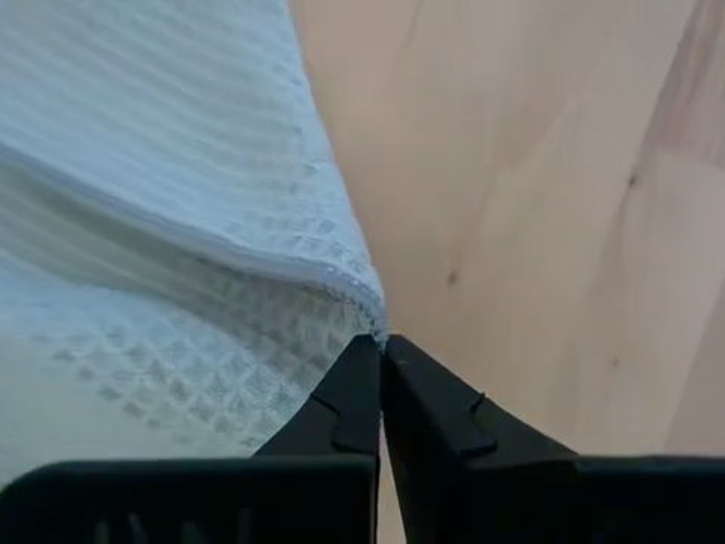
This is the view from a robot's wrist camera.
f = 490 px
What's the front-to-back distance from the point at (x=145, y=127) to the point at (x=706, y=171), relative to the camera, in inches?
Answer: 1.4 inches
Let me check the distance from the point at (x=505, y=80) to the point at (x=145, y=127). [inches]
Answer: 5.0 inches
How far away does the point at (x=342, y=381) sit from the point where this was shot, in inches?
Answer: 3.2 inches
Find the distance between the point at (x=482, y=139) and the camera. [inches]
Answer: 7.2 inches
Need the closer of the point at (x=17, y=82) and the point at (x=638, y=328) to the camera.
Answer: The point at (x=17, y=82)
How far does the camera sit from the point at (x=505, y=80), in inches?
Answer: 7.2 inches
Could you work out the distance between the point at (x=706, y=171) and the point at (x=342, y=381), in inches?
Answer: 7.0 inches
